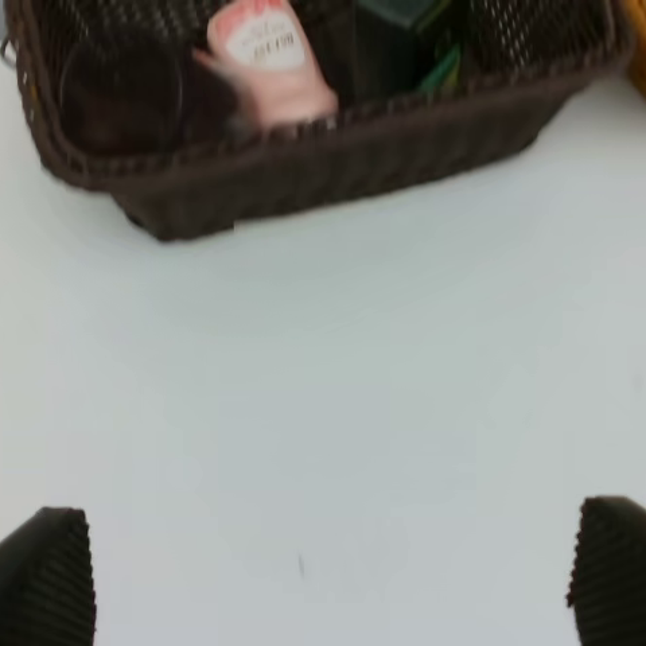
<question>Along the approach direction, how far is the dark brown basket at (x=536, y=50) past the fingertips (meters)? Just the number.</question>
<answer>0.391</answer>
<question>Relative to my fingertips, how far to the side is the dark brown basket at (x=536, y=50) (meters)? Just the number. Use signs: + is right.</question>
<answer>0.127</answer>
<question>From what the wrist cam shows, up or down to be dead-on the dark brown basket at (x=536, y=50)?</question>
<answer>up</answer>
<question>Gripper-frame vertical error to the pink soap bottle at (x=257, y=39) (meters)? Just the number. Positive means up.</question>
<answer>0.043</answer>
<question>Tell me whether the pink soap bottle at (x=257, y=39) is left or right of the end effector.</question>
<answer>left</answer>
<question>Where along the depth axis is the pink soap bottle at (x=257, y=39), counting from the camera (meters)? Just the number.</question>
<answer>0.480</answer>
